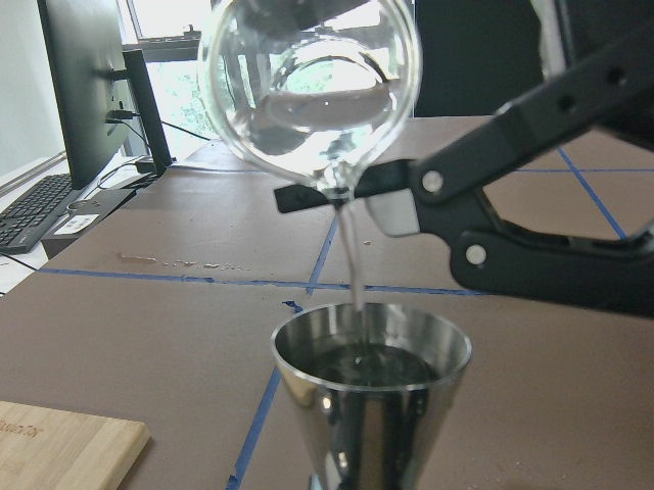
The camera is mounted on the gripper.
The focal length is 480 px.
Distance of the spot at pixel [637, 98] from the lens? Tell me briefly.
The distance from the camera to the spot at pixel [637, 98] is 12.9 cm.
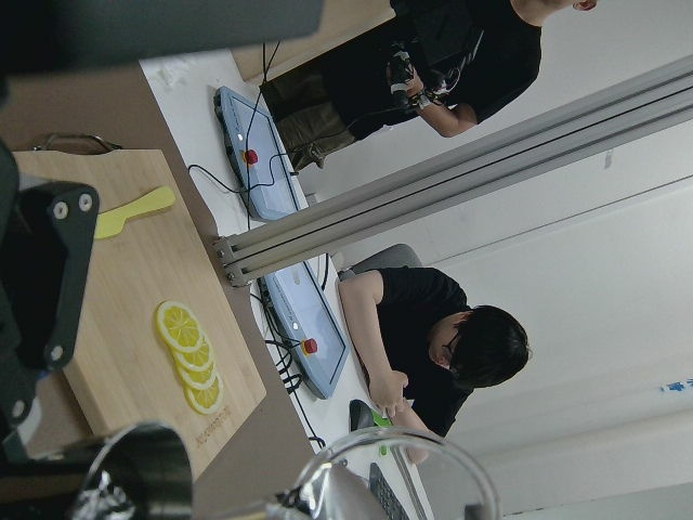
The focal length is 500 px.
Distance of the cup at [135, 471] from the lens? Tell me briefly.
The distance from the camera to the cup at [135, 471] is 13.9 cm.
